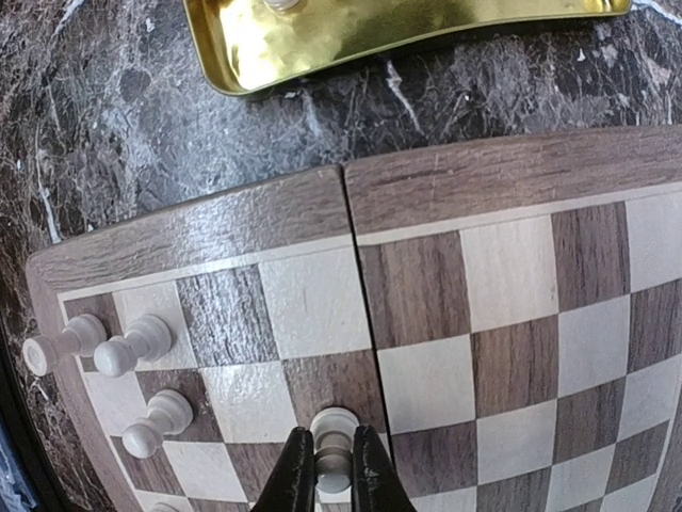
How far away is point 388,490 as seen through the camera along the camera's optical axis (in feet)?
0.204

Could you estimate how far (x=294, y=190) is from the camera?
10.2cm

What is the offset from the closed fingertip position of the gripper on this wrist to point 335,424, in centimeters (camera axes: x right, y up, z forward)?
(0.1, 0.5, 0.3)

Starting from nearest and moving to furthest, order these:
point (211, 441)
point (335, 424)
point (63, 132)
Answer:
point (335, 424), point (211, 441), point (63, 132)

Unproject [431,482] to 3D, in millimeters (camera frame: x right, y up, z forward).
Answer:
(35, -79, 109)

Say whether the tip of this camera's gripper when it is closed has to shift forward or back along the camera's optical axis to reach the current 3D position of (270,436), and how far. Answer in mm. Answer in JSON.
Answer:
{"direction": "forward", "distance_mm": 20}

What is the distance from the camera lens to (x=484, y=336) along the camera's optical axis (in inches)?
3.95

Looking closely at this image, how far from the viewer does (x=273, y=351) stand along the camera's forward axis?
0.358ft

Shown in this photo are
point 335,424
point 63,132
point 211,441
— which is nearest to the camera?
point 335,424

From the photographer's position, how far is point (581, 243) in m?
0.093

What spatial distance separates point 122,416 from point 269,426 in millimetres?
66

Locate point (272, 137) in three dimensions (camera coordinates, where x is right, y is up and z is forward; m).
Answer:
(-0.021, 0.043, 0.126)

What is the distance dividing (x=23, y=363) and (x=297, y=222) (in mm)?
200

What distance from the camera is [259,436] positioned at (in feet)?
0.374

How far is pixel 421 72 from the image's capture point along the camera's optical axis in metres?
0.117

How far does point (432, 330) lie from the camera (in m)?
0.102

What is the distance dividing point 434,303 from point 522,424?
5.5cm

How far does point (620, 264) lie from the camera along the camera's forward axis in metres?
0.092

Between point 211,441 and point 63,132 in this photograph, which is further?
point 63,132

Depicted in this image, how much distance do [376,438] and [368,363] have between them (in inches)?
1.11

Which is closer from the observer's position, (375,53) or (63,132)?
(375,53)

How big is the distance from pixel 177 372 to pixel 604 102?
0.191m

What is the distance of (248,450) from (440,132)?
0.131m

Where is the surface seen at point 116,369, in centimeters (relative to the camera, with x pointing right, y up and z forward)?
(-6.1, -3.2, 8.8)

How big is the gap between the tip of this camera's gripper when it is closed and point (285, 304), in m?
0.042

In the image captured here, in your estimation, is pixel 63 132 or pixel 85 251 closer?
pixel 85 251

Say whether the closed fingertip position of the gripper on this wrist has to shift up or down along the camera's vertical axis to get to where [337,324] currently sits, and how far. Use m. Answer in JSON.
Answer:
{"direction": "up", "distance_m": 0.032}
